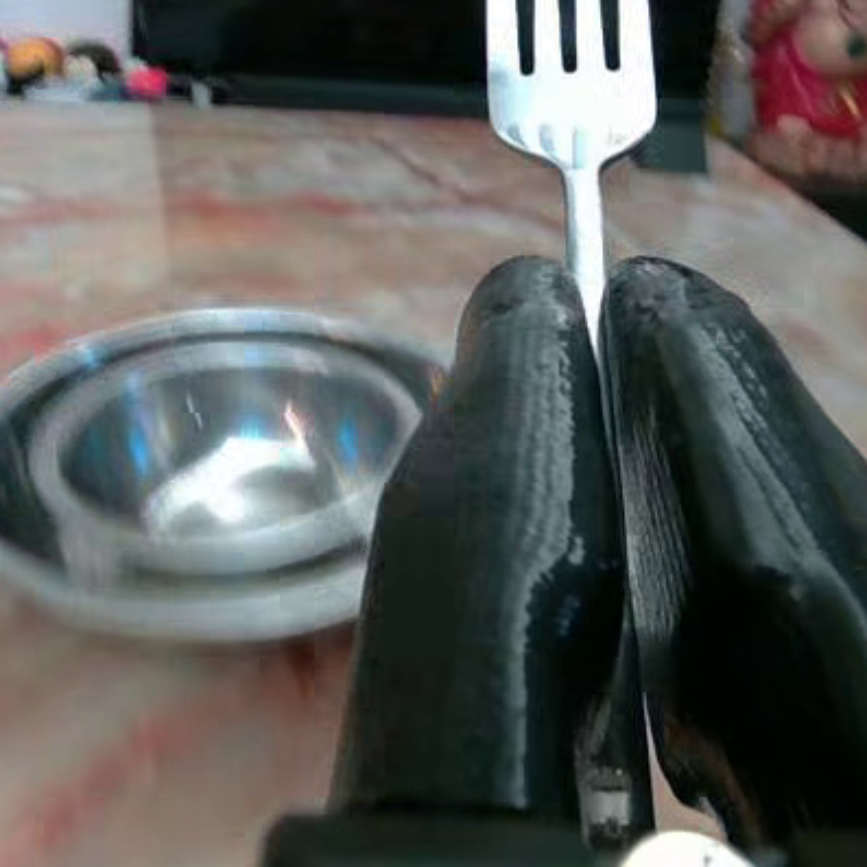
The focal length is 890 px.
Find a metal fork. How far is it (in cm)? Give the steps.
Pixel: (577, 119)
Edges: (491, 101), (654, 88)
Apparent size = √((654 − 491)² + (101 − 88)²) = 164 px
Real size ≈ 2.2 cm
Depth = focal length × real size ÷ apparent size = 890 × 2.2 ÷ 164 = 11.9 cm
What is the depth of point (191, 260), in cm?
53.5
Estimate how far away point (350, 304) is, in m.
0.488
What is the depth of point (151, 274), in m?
0.513
